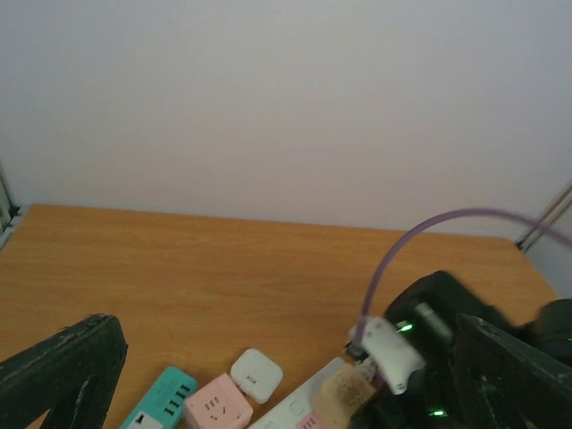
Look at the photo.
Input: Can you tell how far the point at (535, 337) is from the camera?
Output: About 24.3 centimeters
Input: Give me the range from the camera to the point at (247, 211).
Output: About 73.8 centimeters
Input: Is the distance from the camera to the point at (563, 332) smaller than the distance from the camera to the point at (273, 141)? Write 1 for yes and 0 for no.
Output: 1
